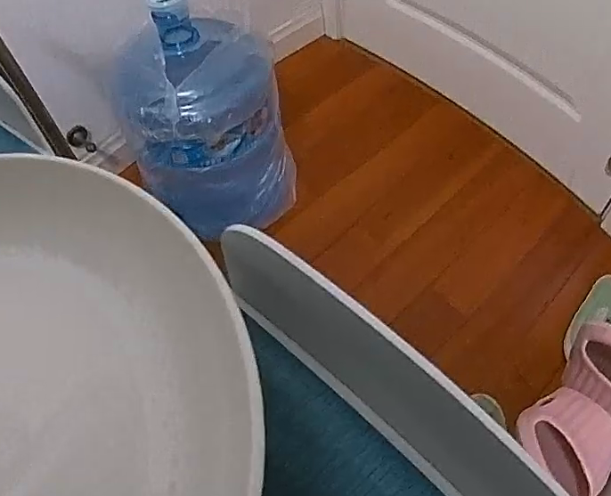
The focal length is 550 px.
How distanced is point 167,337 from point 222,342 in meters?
0.022

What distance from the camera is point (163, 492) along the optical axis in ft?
0.391

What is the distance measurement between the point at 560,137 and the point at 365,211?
0.466m

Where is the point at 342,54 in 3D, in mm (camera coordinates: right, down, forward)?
(115, -503, 1356)

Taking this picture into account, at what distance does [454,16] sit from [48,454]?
114.0 cm

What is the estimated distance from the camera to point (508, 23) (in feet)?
3.145

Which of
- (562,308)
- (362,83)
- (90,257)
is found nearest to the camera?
(90,257)

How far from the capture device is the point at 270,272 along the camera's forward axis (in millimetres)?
129

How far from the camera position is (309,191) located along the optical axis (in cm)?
111.5

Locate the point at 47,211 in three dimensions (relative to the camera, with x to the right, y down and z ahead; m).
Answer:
(-0.074, -0.014, 0.148)

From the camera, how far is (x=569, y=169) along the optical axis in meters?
1.101

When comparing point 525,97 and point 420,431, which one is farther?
point 525,97

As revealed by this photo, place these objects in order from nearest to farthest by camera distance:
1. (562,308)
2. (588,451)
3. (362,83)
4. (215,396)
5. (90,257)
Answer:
(215,396), (90,257), (588,451), (562,308), (362,83)

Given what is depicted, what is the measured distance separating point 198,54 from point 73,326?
0.719 metres

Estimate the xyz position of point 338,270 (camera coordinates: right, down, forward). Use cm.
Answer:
(6.0, 4.0, 101.1)

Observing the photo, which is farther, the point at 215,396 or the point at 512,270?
the point at 512,270

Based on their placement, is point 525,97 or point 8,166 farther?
point 525,97

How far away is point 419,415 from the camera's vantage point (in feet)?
0.386

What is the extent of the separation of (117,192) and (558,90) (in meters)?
1.062

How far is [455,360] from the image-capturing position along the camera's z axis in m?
0.913

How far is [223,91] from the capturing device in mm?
786

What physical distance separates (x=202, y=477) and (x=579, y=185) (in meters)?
1.201

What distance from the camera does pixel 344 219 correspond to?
107.5 centimetres
